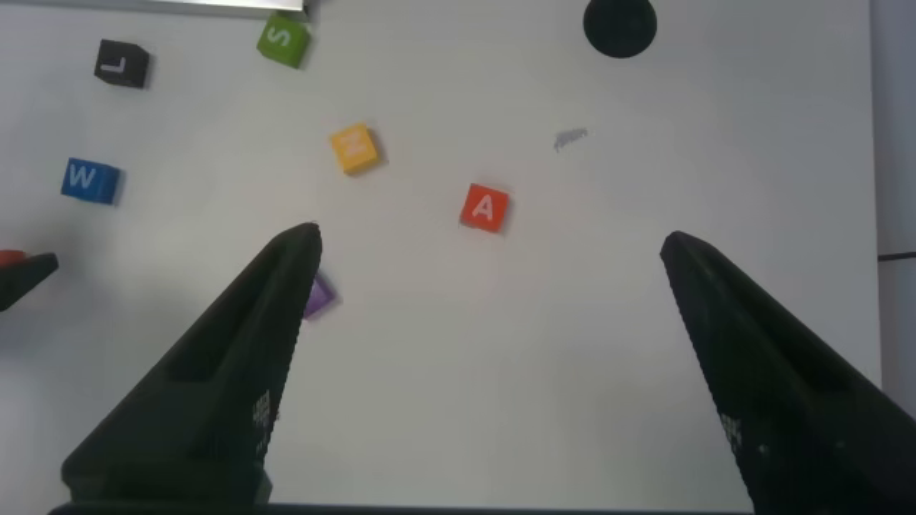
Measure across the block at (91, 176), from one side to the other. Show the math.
True size ≈ 2.9 cm
Endpoints: (86, 201), (94, 163)
Apparent size = sqrt((94 - 86)^2 + (201 - 163)^2) = 39 px
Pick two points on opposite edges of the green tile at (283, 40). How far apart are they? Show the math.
True size ≈ 3.2 cm
Endpoints: (264, 32), (304, 49)
Apparent size = sqrt((304 - 264)^2 + (49 - 32)^2) = 43 px
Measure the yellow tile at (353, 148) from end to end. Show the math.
True size ≈ 3.2 cm
Endpoints: (346, 129), (362, 169)
Apparent size = sqrt((362 - 346)^2 + (169 - 129)^2) = 43 px
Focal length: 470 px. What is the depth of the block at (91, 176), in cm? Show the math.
Distance = focal length * true size / apparent size = 470 * 2.9 / 39 = 34.9 cm
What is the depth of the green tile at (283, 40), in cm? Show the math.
Distance = focal length * true size / apparent size = 470 * 3.2 / 43 = 35.0 cm
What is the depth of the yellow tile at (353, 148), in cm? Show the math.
Distance = focal length * true size / apparent size = 470 * 3.2 / 43 = 35.0 cm
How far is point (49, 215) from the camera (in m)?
0.36
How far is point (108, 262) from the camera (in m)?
0.36
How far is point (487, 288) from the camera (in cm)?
35.6
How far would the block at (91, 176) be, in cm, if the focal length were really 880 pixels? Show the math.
Distance = focal length * true size / apparent size = 880 * 2.9 / 39 = 65.4 cm
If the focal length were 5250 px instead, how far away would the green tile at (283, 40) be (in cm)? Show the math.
Distance = focal length * true size / apparent size = 5250 * 3.2 / 43 = 390.7 cm
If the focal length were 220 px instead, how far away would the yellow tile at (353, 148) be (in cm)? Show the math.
Distance = focal length * true size / apparent size = 220 * 3.2 / 43 = 16.4 cm
